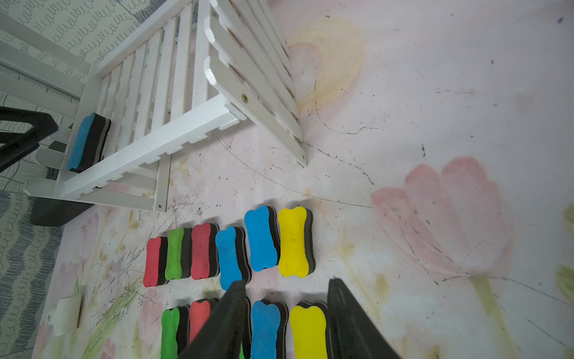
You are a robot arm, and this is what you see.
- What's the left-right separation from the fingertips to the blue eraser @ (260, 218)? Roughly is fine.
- 3 centimeters left
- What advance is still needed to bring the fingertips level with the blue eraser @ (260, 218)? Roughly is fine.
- 15 centimeters
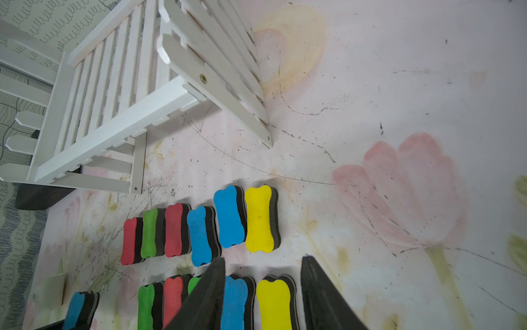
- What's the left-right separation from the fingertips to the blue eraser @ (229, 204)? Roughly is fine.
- 4 centimeters left
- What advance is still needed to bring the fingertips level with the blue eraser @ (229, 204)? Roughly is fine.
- 13 centimeters
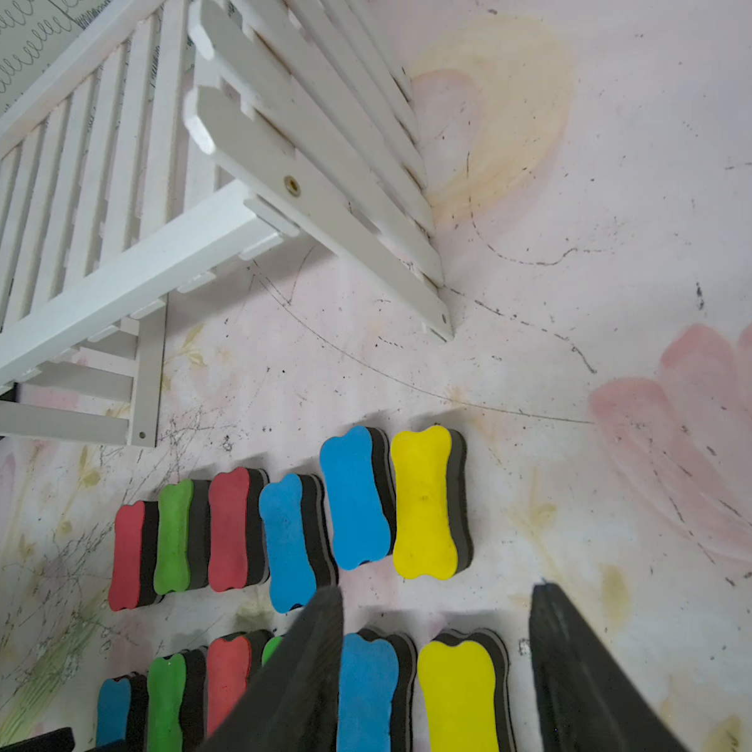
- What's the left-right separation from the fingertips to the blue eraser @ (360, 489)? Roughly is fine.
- 4 centimeters left
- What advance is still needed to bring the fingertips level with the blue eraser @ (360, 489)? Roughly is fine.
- 12 centimeters
